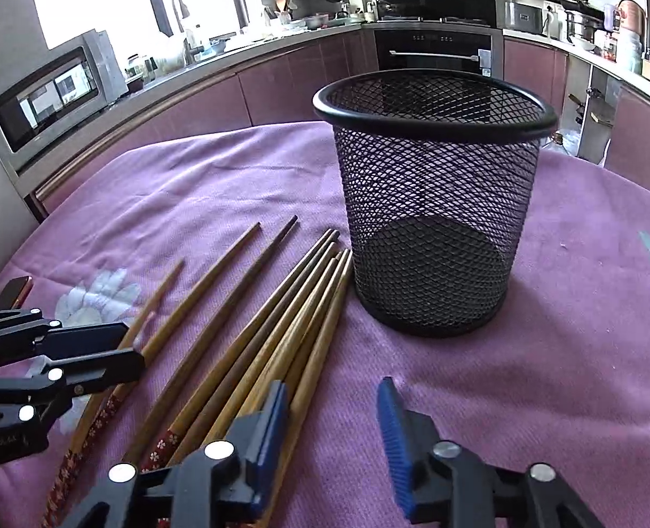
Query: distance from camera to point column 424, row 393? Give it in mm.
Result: 120 mm.
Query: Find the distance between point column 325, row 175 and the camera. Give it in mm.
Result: Around 263 mm.
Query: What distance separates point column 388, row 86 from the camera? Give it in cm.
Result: Depth: 13.6 cm.
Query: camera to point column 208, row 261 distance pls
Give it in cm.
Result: Point column 208, row 261 sits about 20.8 cm away.
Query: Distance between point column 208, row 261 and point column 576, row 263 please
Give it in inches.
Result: About 9.2 in.
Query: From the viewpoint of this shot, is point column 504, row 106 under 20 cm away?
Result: Yes
